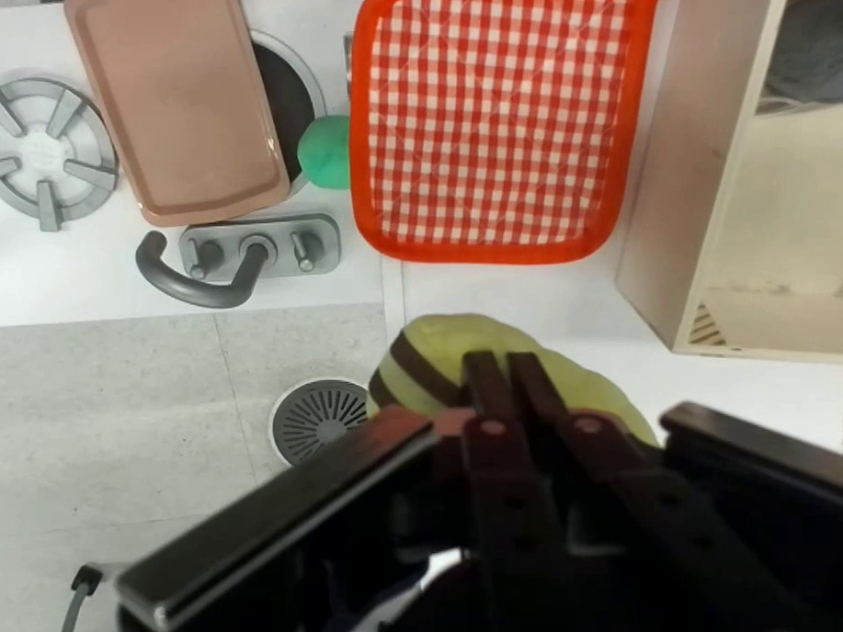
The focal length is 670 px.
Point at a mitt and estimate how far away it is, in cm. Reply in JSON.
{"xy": [501, 128], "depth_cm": 25.6}
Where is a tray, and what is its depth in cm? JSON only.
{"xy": [178, 118], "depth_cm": 61.7}
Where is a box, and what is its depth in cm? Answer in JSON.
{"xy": [680, 185], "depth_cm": 23.2}
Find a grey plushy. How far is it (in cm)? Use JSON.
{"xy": [840, 50], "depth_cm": 19.8}
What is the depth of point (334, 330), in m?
1.216
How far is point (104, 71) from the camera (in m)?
0.600
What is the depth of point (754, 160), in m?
0.263
